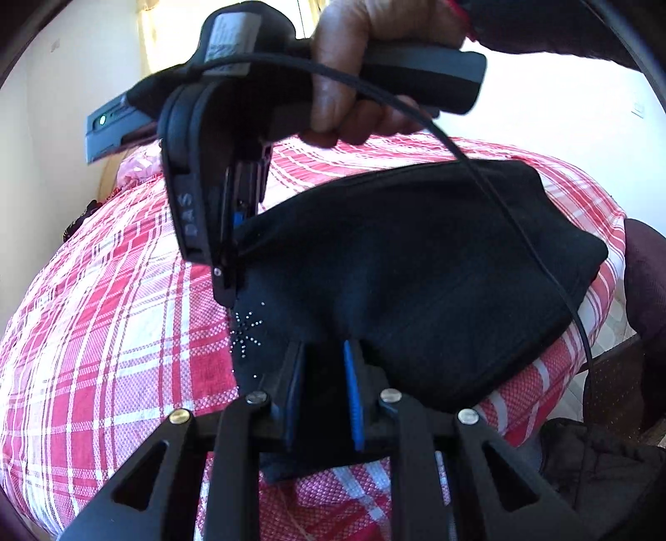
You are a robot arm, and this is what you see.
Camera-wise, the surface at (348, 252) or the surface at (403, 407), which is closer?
the surface at (403, 407)

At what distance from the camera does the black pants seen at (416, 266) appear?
roughly 12 cm

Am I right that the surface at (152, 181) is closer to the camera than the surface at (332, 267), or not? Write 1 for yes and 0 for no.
0

